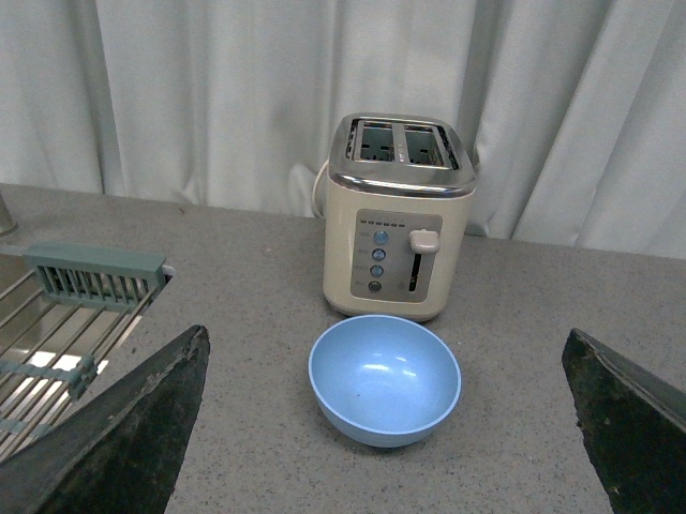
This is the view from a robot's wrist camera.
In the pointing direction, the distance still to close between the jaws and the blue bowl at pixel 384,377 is 23.6 centimetres.
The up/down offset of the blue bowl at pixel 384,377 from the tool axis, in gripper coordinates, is 24.7 centimetres down.
